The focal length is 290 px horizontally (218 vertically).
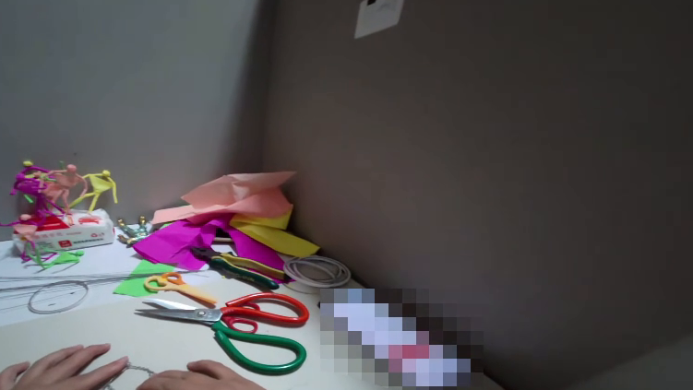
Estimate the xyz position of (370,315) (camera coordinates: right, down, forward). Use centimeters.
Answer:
(3.6, 19.6, 36.8)

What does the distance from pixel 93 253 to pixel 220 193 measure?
283 millimetres

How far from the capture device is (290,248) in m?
0.509

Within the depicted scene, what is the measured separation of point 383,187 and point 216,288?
1.386 ft

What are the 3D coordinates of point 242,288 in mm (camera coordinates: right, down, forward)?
(-133, 173, 374)

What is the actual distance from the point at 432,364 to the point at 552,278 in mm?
265

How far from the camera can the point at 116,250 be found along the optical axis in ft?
1.332

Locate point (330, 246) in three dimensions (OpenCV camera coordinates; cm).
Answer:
(-2.1, 11.7, 54.0)

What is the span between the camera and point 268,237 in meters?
0.519

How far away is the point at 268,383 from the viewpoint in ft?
0.796

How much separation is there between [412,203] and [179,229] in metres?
0.438

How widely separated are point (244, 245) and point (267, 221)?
81 millimetres

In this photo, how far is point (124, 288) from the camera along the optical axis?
31.6 centimetres

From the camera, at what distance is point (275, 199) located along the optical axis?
551 mm

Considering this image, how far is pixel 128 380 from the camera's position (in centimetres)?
18.9

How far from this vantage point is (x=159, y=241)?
43.4 centimetres

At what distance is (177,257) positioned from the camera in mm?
425
